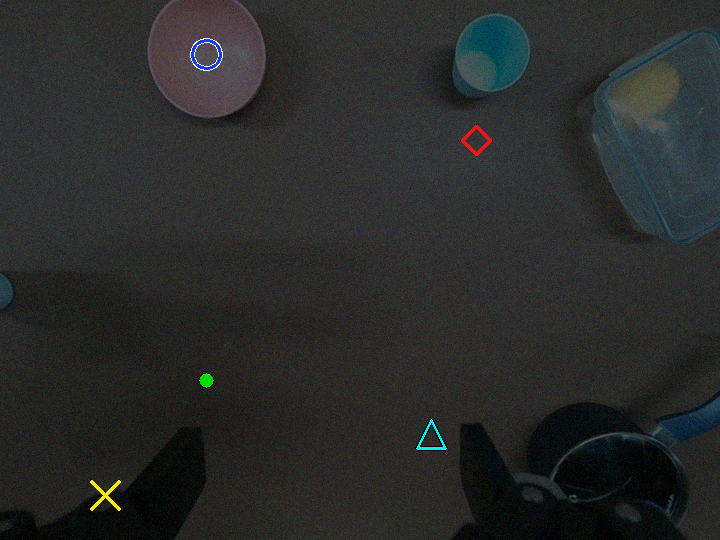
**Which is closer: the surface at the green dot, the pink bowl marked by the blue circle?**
the pink bowl marked by the blue circle

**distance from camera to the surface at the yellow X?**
10.6 centimeters

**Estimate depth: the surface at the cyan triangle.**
60.8 centimeters

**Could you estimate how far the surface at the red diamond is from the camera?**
53.8 centimeters

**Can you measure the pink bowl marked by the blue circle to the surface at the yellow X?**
53.5 centimeters

